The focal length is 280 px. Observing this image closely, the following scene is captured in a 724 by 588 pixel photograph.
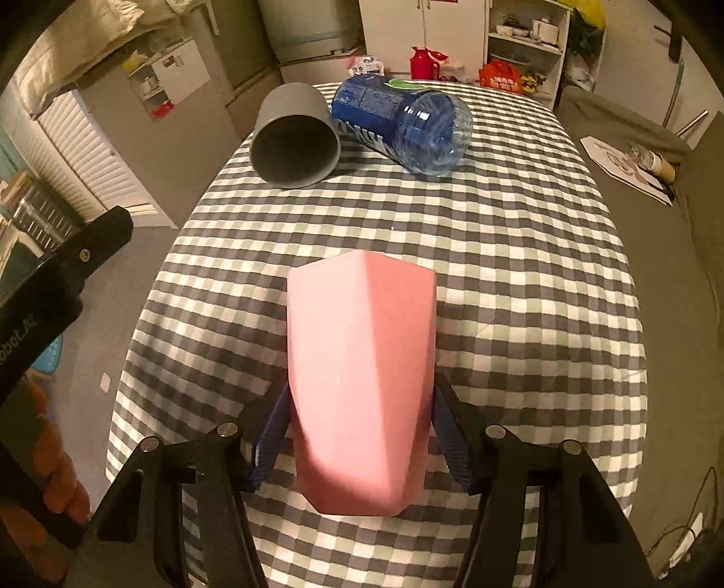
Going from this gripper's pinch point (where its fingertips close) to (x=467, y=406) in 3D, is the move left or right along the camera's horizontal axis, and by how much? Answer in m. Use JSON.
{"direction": "right", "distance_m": 0.035}

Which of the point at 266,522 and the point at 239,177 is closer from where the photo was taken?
the point at 266,522

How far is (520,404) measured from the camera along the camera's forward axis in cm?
12.2

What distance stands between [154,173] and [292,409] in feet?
3.870

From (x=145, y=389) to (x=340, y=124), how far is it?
0.270 m

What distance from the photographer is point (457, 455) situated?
2.91 inches

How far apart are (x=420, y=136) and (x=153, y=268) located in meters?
1.180

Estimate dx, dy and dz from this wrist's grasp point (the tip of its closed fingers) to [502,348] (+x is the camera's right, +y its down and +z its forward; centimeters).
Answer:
(7.6, -1.2, 0.9)

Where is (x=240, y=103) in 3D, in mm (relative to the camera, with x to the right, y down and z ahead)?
(-663, -1088, 1119)

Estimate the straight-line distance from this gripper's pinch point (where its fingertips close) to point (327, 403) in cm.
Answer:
4.4

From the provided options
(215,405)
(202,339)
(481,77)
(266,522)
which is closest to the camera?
(266,522)

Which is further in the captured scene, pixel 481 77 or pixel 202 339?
pixel 481 77

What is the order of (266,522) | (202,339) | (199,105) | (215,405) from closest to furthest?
(266,522)
(215,405)
(202,339)
(199,105)

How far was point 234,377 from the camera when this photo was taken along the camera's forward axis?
0.152 meters

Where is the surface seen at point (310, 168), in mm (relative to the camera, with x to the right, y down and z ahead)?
(-45, -117, 220)

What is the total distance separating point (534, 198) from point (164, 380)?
1.022 feet

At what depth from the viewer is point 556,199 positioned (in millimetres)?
178

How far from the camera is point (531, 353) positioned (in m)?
0.133

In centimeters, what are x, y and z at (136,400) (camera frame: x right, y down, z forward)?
(-17.2, 7.4, 15.1)

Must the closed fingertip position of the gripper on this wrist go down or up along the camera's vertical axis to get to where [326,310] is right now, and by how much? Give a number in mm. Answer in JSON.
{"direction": "up", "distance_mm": 34}

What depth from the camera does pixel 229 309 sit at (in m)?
0.173

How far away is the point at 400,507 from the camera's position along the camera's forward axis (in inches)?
3.18

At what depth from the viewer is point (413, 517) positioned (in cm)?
10.7

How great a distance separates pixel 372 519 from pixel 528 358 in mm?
118

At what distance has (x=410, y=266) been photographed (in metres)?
0.101

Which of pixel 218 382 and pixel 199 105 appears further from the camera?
pixel 199 105

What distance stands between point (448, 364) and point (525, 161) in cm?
20.3
